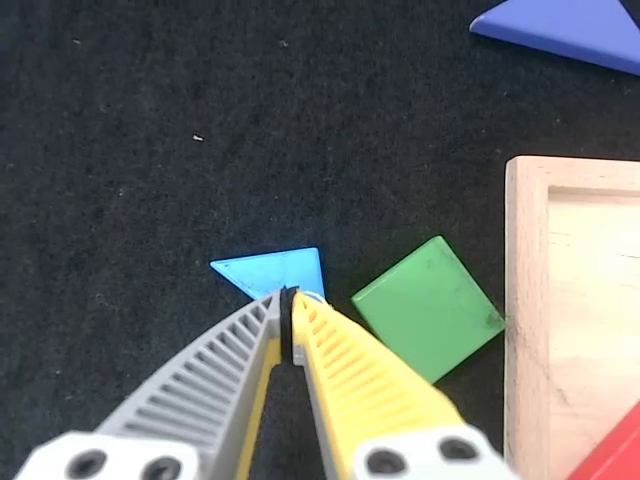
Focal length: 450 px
Which is the far one, the small light-blue triangle at [275, 273] or point [333, 331]? Tell me briefly.
Answer:
The small light-blue triangle at [275, 273] is the more distant one.
How far back from the lens is point [602, 405], in centimeters? Round it. Tell me briefly.
Answer:
Its depth is about 14 cm.
Estimate depth: point [454, 19]. Answer in centimeters. Round it. Tell me briefly.
Answer:
Looks like 16 cm.
From the small light-blue triangle at [275, 273], how far is point [602, 405], in centimeters? Round it. Tell me briefly.
Answer:
About 11 cm, straight-line.
How far is the green square at [429, 309] from me, looking through this camera, in centimeters? Round it. Tell me briefly.
Answer:
I'd say 14 cm.
How far is point [454, 19] away from the green square at [429, 309], in centimeters? Round it. Tell me briefly.
Answer:
Close to 10 cm.
Please give distance of point [333, 331] from point [505, 299]. Answer in centimeters. Round it. Tell me briefly.
Answer:
I'd say 7 cm.
how far away is the tray at [525, 301] from the camera in this shot
Answer in centimeters. Round it. Tell me briefly.
Answer:
The camera is 14 cm from the tray at [525, 301].
